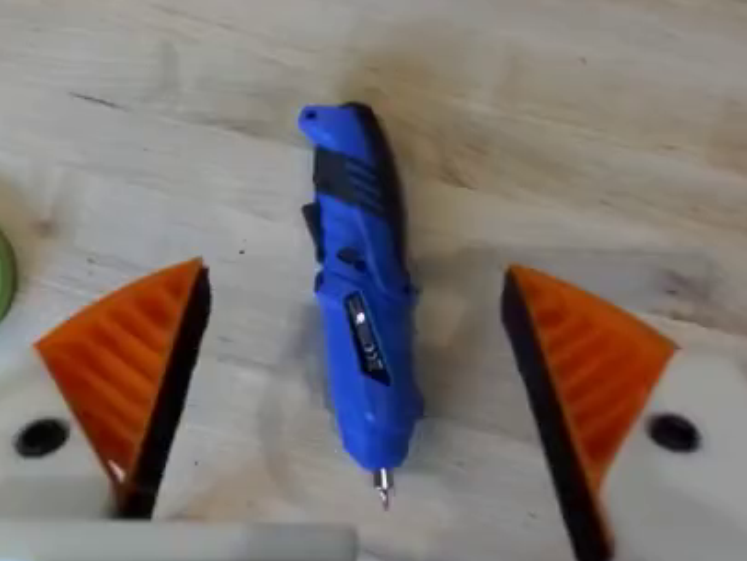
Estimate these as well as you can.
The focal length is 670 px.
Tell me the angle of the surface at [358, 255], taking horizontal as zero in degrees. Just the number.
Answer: 6
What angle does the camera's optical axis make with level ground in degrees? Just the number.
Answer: 88
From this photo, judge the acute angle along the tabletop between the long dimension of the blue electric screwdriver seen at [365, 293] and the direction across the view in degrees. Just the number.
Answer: 84
